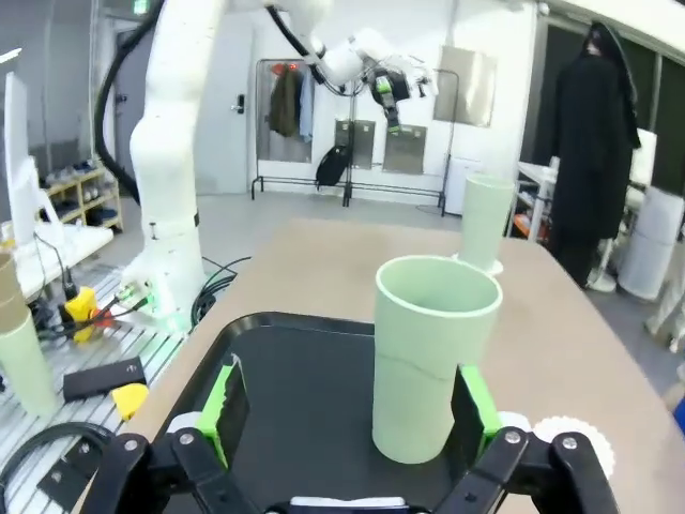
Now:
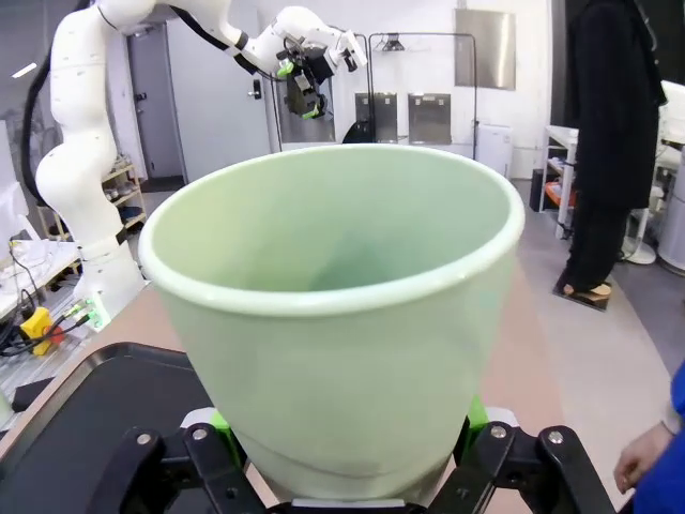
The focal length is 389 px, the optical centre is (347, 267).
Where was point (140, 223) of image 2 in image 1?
[115, 227]
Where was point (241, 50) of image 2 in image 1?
[319, 60]
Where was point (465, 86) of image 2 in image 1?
[442, 120]
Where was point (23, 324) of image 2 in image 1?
[68, 304]
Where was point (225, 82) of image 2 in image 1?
[209, 94]
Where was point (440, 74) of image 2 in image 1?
[419, 107]
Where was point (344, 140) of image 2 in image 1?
[320, 163]
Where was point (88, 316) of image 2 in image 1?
[146, 300]
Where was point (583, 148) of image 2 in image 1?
[564, 182]
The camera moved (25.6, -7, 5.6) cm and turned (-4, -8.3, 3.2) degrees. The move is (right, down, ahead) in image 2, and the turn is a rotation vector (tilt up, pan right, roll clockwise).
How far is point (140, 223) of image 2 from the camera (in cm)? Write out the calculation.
Same point in image 1: (115, 227)
Lens distortion: too large to triangulate
Depth ≈ 318.7 cm
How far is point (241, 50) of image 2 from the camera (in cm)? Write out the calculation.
Same point in image 1: (319, 60)
Lens distortion: too large to triangulate
Depth ≈ 74.7 cm
